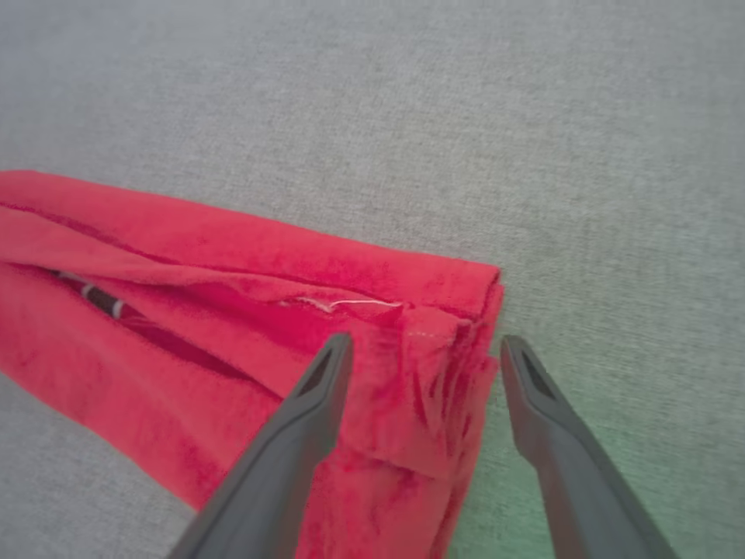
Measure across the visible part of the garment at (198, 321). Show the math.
Physical size ≈ 10.6 cm
Edges: (164, 486), (223, 208)
Apparent size = √((223 − 164)² + (486 − 208)²) = 284 px
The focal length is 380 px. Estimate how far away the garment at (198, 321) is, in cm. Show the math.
Distance = focal length × physical size ÷ apparent size = 380 × 10.6 ÷ 284 = 14.2 cm
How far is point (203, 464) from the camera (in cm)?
12.7
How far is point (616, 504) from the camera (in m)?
0.061
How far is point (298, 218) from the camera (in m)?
0.168
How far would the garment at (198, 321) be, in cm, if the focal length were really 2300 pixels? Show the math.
Distance = focal length × physical size ÷ apparent size = 2300 × 10.6 ÷ 284 = 85.8 cm
